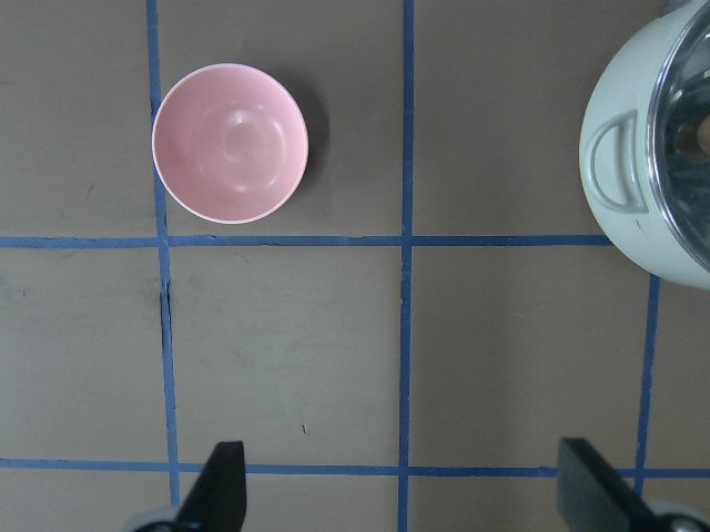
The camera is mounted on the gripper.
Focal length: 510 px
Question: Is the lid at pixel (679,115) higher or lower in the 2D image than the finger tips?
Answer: higher

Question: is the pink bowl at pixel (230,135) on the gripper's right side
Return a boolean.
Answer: false

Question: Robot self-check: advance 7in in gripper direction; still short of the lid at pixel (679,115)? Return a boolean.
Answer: true

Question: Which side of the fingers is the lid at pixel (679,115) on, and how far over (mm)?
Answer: right: 255mm

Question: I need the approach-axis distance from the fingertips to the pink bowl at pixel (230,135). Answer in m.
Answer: about 0.338m

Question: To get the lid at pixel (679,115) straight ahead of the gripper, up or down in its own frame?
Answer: up

